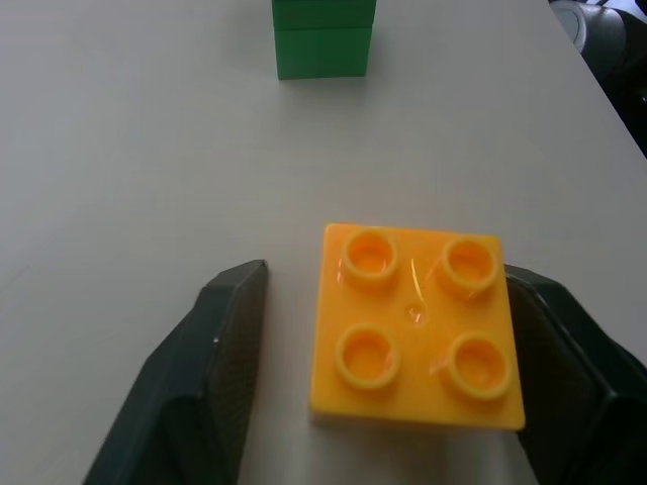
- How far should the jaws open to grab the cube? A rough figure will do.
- 4 centimetres
